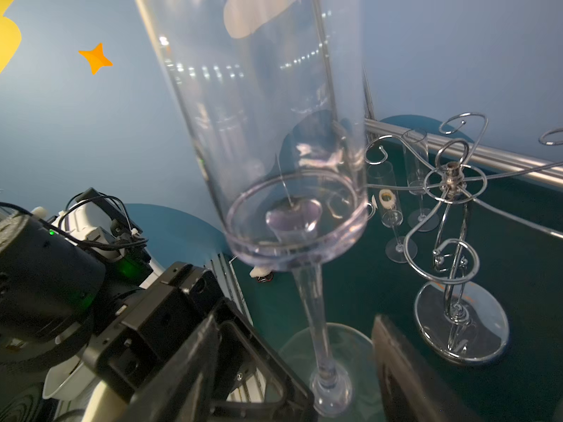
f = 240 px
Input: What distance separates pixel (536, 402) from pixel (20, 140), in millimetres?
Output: ~1048 millimetres
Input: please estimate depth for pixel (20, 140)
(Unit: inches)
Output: Roughly 21 inches.
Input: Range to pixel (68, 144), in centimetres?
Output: It's about 58 centimetres away.
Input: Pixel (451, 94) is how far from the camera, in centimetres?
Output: About 57 centimetres from the camera.
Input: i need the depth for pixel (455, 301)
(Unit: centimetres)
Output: Roughly 44 centimetres.
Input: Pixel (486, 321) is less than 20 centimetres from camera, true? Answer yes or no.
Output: no
